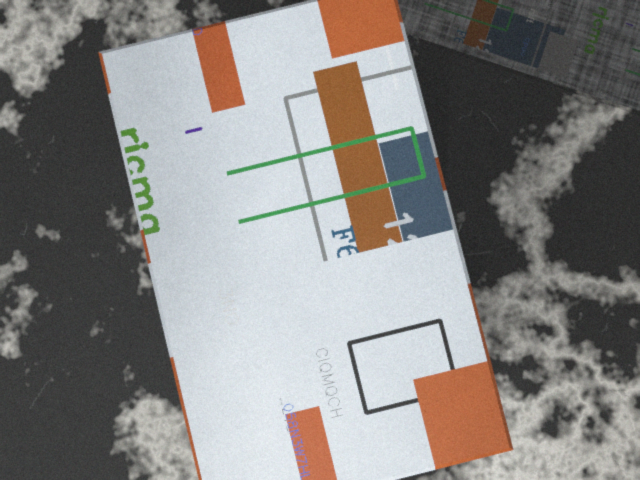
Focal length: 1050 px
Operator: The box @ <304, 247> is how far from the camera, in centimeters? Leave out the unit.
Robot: 21.1
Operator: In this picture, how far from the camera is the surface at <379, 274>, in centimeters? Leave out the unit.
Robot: 21.1
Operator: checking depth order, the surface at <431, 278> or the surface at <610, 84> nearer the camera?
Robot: surface at <431, 278>
